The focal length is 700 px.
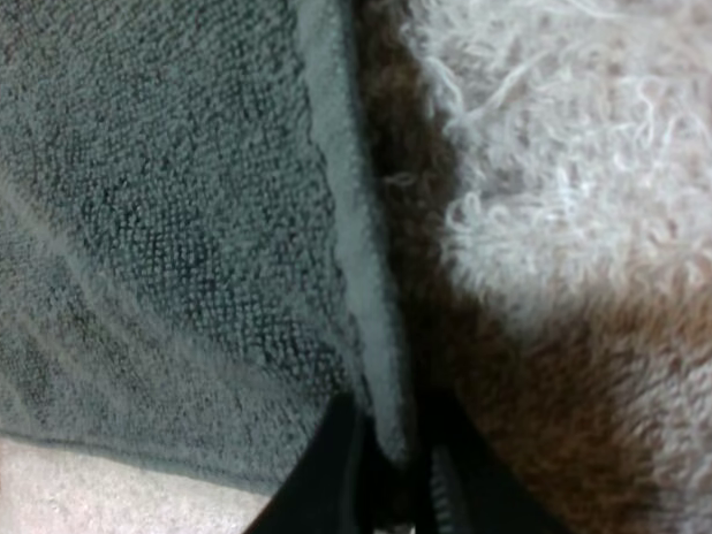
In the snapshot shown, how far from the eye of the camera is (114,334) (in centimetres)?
17.2

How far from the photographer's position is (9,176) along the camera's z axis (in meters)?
0.183

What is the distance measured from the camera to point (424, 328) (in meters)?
0.112

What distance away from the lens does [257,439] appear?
0.150m

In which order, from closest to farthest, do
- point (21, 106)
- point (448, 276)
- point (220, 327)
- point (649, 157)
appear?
1. point (649, 157)
2. point (448, 276)
3. point (220, 327)
4. point (21, 106)

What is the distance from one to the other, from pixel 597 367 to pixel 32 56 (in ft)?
0.453

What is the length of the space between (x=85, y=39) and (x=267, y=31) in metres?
0.052

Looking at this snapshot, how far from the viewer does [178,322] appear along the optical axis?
5.86 inches

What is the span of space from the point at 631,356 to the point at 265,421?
0.252ft

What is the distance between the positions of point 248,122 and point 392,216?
33mm

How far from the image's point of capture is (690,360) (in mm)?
92

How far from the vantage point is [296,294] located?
12.4 centimetres

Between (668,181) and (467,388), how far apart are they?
45mm

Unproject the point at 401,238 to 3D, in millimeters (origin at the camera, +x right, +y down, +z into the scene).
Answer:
(7, -4, 109)

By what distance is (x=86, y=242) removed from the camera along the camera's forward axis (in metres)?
0.165

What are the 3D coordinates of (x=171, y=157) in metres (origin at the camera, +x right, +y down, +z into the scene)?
(-0.036, -0.021, 0.138)

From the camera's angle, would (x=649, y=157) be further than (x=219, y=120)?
No

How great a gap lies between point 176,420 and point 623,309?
114 mm

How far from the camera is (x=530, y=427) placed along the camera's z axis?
110 millimetres

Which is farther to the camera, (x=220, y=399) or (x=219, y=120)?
(x=220, y=399)

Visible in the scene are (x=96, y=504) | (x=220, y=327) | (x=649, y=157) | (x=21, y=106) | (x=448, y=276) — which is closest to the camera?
(x=649, y=157)

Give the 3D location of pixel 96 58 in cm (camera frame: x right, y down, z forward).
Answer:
(-5.3, -4.3, 14.6)

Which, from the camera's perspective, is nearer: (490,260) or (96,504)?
(490,260)
